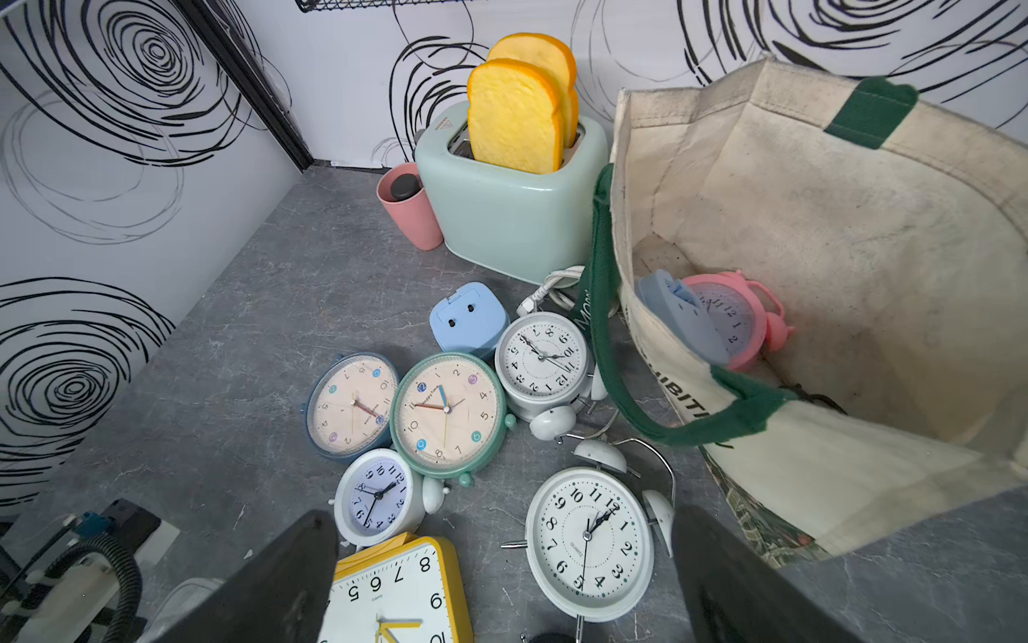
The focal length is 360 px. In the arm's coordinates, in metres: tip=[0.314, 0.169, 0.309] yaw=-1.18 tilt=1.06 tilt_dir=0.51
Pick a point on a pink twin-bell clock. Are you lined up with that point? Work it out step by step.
Pink twin-bell clock: pixel (728, 318)
Going straight down, the gripper lands at: (564, 561)
Error right in the picture ≈ 0.188 m
Error up in the picture ≈ 0.201 m
Picture right, in the arm's axes = (cos(yaw), sin(yaw)) = (cos(-1.18), sin(-1.18)) = (0.381, -0.925)
Picture up, in the arm's axes = (-sin(yaw), cos(yaw)) = (0.925, 0.381)
Move = error right × picture right + error up × picture up = 0.188 × (0.381, -0.925) + 0.201 × (0.925, 0.381) = (0.258, -0.097) m
Goal = tip + move = (0.314, 0.169) + (0.258, -0.097) = (0.572, 0.072) m
Length of the move = √(0.258² + (-0.097)²) = 0.276 m
Lined up (within 0.02 m)? 0.276 ≥ 0.02, so no
